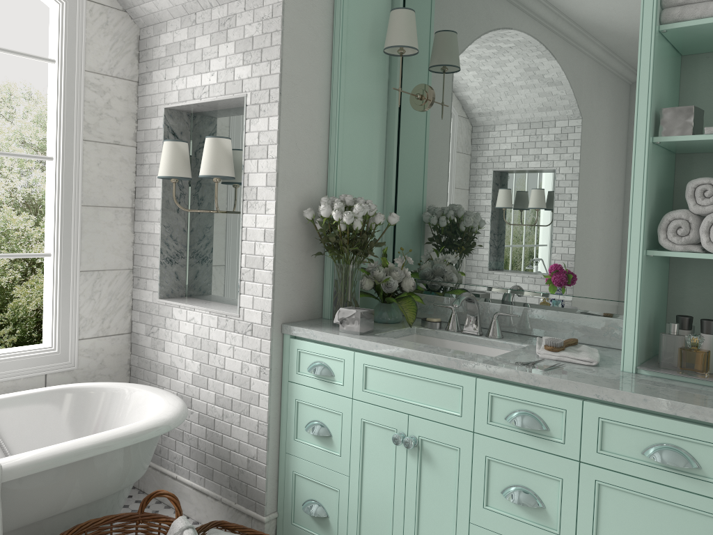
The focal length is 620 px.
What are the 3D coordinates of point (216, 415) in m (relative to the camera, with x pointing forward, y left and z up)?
(3.21, 0.73, -0.90)

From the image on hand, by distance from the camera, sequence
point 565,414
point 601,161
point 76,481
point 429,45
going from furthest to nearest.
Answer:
point 429,45, point 601,161, point 76,481, point 565,414

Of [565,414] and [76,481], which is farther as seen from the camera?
[76,481]

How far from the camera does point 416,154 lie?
11.1ft

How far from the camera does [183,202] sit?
3.62 m

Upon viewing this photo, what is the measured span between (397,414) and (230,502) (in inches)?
45.2

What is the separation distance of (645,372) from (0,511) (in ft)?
7.61

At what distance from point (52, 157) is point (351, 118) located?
1.63 m

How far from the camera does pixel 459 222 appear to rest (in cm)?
321

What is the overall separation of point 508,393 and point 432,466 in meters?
0.48

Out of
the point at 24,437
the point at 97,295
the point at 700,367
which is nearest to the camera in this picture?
the point at 24,437

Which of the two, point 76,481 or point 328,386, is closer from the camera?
point 76,481

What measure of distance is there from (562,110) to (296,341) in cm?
166

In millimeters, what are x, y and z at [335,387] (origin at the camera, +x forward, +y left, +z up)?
(2798, 96, -662)

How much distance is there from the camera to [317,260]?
3.19 meters

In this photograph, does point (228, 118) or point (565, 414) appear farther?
point (228, 118)

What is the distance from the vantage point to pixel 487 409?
2322mm

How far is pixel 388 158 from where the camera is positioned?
348cm

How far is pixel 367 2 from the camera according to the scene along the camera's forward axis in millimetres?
3294

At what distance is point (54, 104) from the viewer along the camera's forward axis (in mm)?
3321

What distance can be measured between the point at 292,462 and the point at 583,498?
1.40 meters

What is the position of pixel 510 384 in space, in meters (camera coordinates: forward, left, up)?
(2.27, -0.56, -0.53)

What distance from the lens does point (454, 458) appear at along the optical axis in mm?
2419
